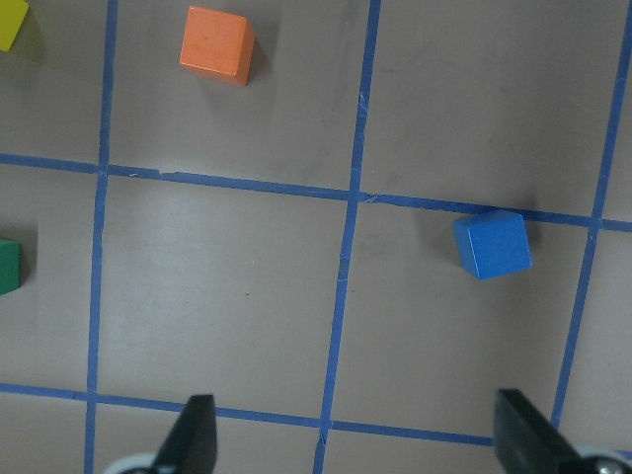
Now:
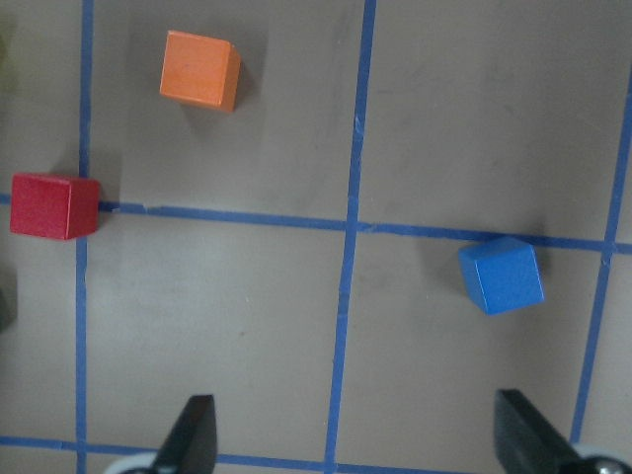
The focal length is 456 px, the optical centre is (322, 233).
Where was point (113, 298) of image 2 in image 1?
[127, 257]
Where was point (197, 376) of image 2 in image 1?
[204, 334]
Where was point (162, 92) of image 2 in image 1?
[181, 62]
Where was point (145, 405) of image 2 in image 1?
[154, 360]
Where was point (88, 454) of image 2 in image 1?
[97, 404]
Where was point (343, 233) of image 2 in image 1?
[345, 202]
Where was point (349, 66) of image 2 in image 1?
[356, 45]
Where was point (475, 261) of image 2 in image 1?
[468, 229]
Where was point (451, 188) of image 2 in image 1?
[448, 162]
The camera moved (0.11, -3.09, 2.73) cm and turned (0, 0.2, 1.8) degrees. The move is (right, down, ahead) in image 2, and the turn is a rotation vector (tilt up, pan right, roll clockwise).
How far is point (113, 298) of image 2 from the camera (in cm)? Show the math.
Match in image 1: (127, 257)
Lens distortion: small
Corrected for the turn = (127, 257) rotated by (0, -0.2, -1.8) degrees = (126, 263)
Disparity in y = 263 − 298 = -35 px
Pixels from centre = 263 − 233 = 30 px
Depth = (focal length × move down − pixels from centre × move ahead) / disparity = (456 × (-3.09) − 30 × 2.73) / (-35) = (-1409.04 − 81.9) / (-35) = -1490.94 / (-35) = 42.6 cm
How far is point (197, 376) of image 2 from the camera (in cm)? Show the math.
Match in image 1: (204, 334)
Lens distortion: small
Corrected for the turn = (204, 334) rotated by (0, -0.2, -1.8) degrees = (206, 338)
Disparity in y = 338 − 376 = -38 px
Pixels from centre = 338 − 233 = 105 px
Depth = (focal length × move down − pixels from centre × move ahead) / disparity = (456 × (-3.09) − 105 × 2.73) / (-38) = (-1409.04 − 286.65) / (-38) = -1695.69 / (-38) = 44.6 cm
